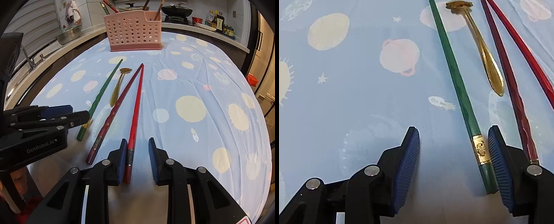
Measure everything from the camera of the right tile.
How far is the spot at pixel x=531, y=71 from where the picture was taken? Its depth is about 15.4 centimetres.
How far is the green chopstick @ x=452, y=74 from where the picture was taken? Its depth is about 15.8 centimetres.
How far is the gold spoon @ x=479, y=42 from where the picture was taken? Its depth is about 16.8 centimetres.
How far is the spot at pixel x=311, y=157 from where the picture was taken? Its depth is about 13.9 centimetres.
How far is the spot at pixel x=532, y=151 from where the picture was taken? Its depth is about 12.6 centimetres.
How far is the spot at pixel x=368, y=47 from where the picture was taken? Its depth is about 17.6 centimetres.
